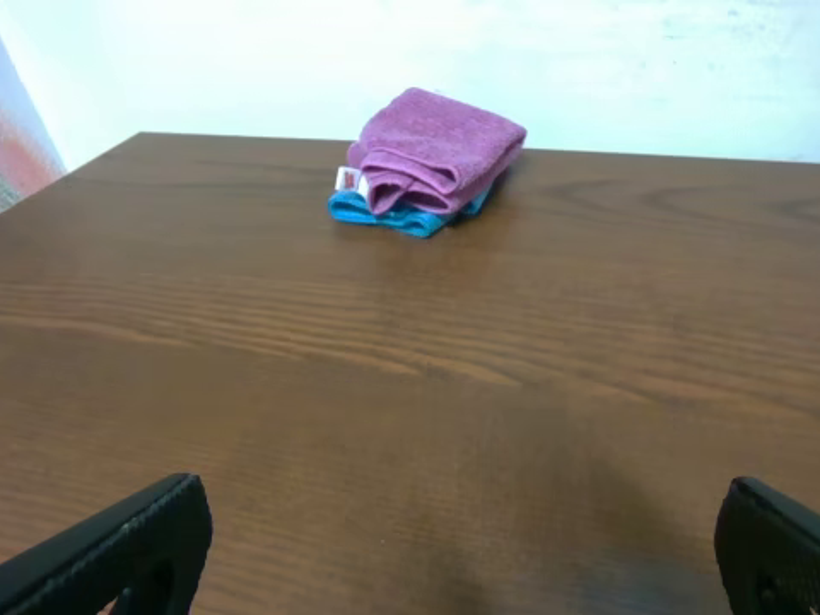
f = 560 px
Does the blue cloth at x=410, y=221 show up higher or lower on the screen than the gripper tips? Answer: The blue cloth at x=410, y=221 is higher in the 2D image.
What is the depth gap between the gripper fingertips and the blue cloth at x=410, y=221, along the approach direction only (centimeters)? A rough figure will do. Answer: About 38 centimetres, forward only.
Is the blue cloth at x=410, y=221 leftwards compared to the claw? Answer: Yes
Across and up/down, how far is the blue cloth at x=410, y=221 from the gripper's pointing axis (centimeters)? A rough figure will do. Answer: You'd move 4 centimetres left and 7 centimetres down.
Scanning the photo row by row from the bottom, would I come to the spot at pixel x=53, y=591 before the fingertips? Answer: Yes.
